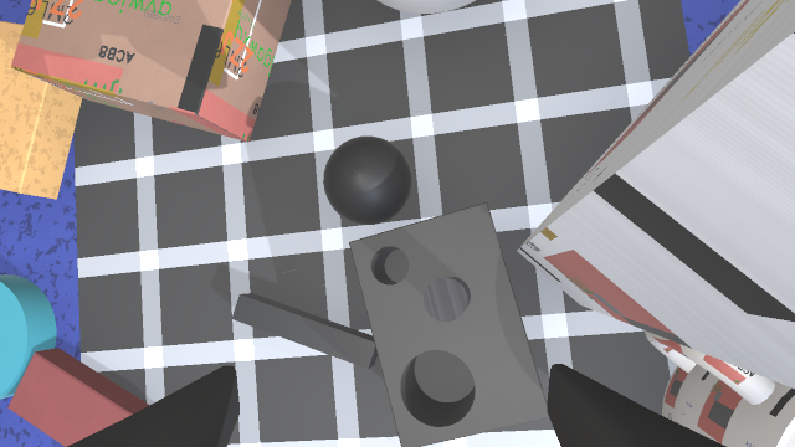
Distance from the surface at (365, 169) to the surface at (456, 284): 8 cm
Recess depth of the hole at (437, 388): 4 cm
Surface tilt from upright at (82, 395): 90 degrees
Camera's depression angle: 79 degrees
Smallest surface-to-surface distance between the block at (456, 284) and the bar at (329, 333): 1 cm
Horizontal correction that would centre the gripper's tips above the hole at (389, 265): 3 cm
